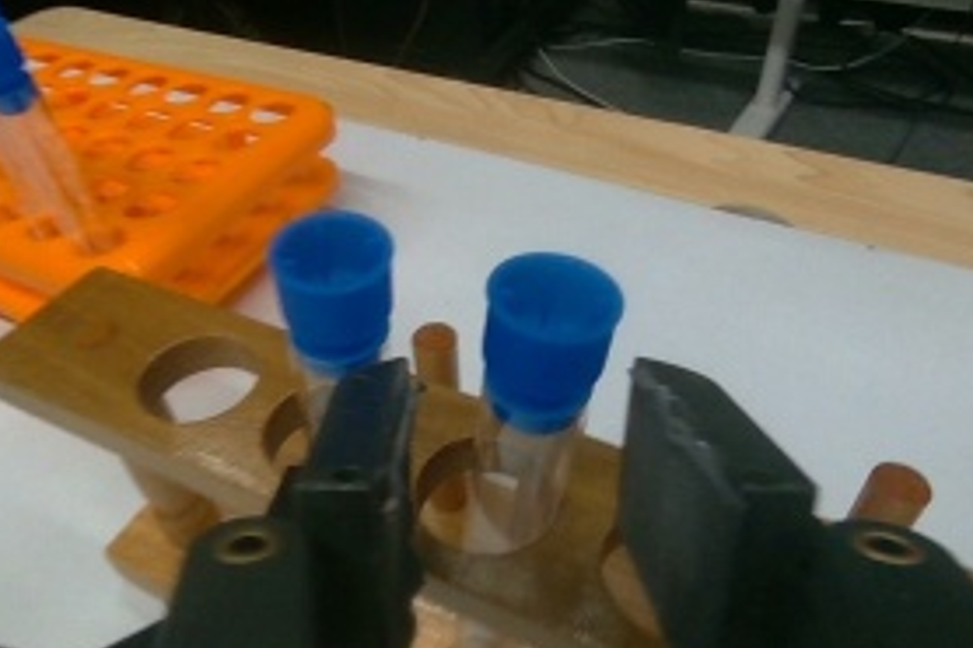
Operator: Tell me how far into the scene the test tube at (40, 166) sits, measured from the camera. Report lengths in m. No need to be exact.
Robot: ~0.21 m.
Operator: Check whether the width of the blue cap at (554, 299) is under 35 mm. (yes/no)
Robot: Yes.
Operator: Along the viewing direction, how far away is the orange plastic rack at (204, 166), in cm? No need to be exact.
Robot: ~27 cm.
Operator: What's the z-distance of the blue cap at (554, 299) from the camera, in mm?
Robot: ~91 mm.
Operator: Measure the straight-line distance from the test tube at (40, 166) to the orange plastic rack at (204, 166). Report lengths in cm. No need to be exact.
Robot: ~7 cm.
